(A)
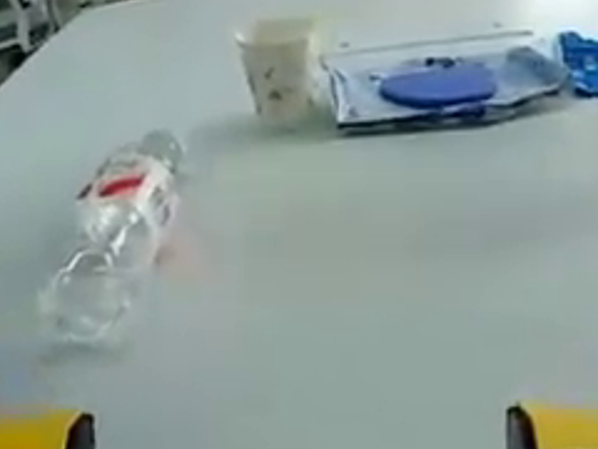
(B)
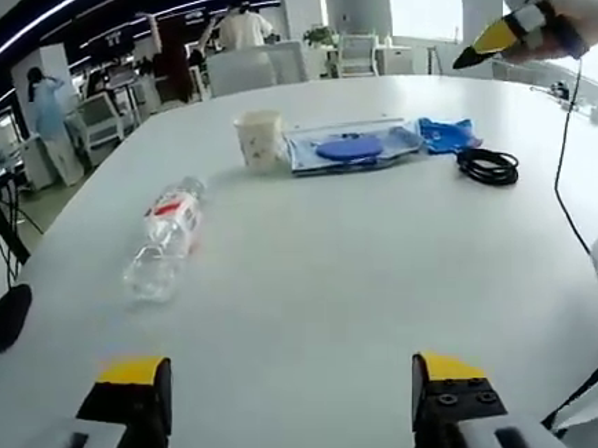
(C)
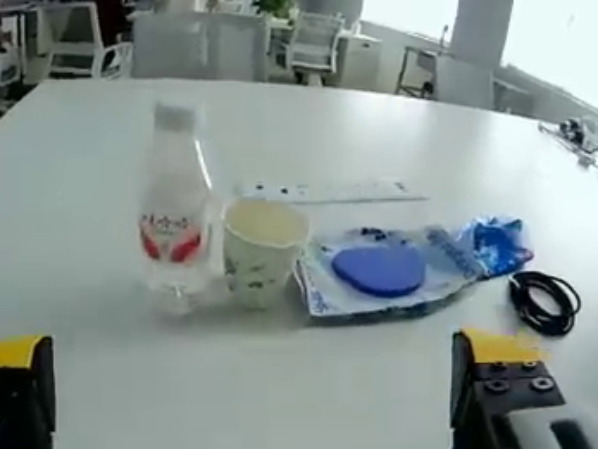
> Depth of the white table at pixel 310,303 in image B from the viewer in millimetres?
233 millimeters
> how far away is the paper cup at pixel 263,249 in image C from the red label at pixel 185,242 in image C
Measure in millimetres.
57 millimeters
